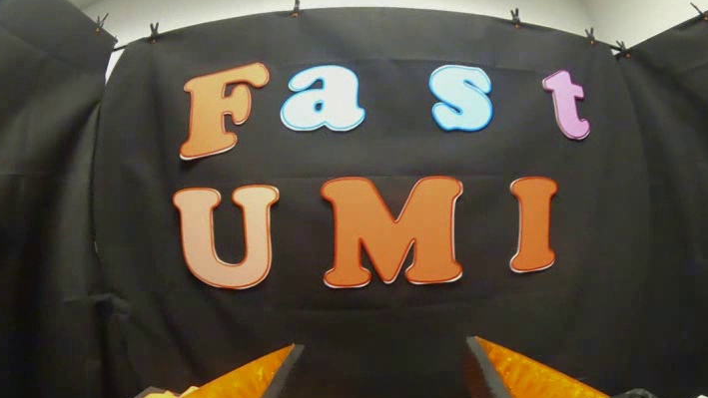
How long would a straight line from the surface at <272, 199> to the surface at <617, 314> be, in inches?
~51.0 inches
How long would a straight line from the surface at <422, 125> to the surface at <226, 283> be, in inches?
~30.7 inches
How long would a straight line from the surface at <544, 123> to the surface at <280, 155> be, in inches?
~33.4 inches
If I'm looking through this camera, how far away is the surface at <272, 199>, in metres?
~0.869 metres
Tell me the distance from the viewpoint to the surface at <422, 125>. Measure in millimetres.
~904 millimetres
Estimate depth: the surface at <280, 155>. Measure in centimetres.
~89.3 centimetres
